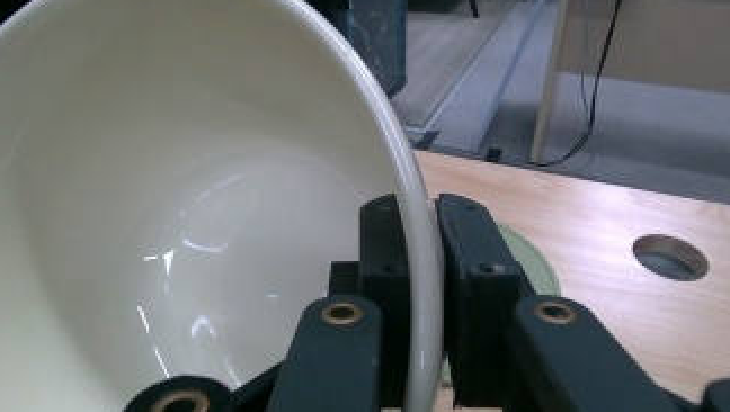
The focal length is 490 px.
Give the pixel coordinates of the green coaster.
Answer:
(528, 260)

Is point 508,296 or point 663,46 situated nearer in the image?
point 508,296

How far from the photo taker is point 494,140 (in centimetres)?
173.4

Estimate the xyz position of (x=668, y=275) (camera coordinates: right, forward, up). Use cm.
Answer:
(21.1, 33.3, -4.9)

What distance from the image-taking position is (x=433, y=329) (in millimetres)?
73

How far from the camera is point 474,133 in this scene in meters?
1.808

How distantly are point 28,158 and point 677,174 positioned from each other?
179.0 centimetres

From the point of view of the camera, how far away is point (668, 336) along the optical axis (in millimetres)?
291

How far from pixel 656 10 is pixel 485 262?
1.500 metres

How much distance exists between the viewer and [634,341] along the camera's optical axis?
0.289m

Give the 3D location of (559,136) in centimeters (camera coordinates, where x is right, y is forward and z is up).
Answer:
(70.2, 173.6, 25.1)

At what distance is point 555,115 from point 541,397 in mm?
1797

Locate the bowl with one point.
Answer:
(127,230)

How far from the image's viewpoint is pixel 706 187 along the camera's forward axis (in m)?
1.486

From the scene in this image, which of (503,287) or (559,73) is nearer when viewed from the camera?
(503,287)

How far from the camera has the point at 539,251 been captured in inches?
14.10

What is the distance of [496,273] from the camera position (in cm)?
7.2

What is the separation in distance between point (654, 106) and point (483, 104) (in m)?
0.684

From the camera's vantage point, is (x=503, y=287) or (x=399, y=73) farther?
(x=399, y=73)
